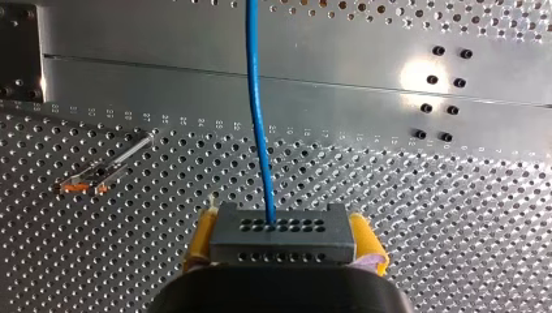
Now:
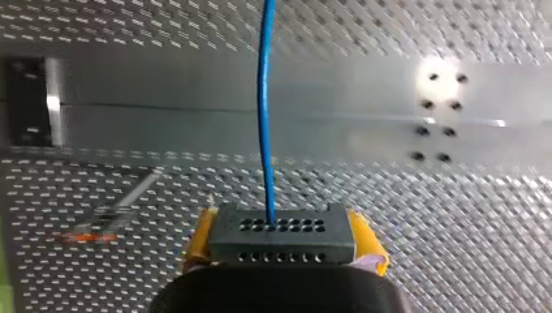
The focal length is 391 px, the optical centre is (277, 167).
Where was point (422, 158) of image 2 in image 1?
[422, 136]
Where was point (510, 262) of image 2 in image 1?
[504, 249]
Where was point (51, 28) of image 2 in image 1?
out of view
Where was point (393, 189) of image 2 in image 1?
[392, 167]
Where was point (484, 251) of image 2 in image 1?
[480, 236]
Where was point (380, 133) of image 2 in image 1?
[382, 107]
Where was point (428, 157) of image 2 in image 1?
[429, 135]
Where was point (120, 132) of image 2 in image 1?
[113, 91]
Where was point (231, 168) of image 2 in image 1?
[227, 136]
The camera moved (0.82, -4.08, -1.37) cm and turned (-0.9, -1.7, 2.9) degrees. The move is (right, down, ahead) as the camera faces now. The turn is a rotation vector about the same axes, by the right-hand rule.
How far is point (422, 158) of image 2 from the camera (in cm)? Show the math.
Same point in image 1: (422, 136)
Lens distortion: small
With the camera's turn undone = (422, 136) rotated by (0.9, 1.7, -2.9) degrees = (434, 122)
Parallax in y = 122 − 158 = -36 px
Pixels from centre = 122 − 167 = -45 px
Depth = (focal length × move down − pixels from centre × move ahead) ÷ parallax = (391 × (-4.08) − (-45) × (-1.37)) ÷ (-36) = (-1595.28 − 61.65) ÷ (-36) = -1656.93 ÷ (-36) = 46.0 cm
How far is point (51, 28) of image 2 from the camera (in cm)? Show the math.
Same point in image 1: out of view, so can't triangulate
Estimated depth ≈ 41.9 cm
